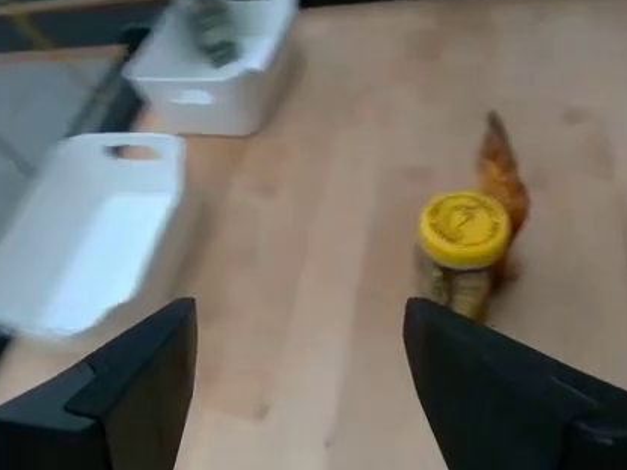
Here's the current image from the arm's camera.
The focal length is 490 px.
Prompt: What's the sideways direction that gets the gripper clear of the small white tray at pixel 74,274?
Response: Right

Prompt: Using the small white tray at pixel 74,274 as the baseline, is the yellow-lidded jar farther from the camera or closer to it?
Response: Closer

Prompt: Which way, right or left, should the yellow-lidded jar be shifted to be centred horizontally in the image?
Response: Left

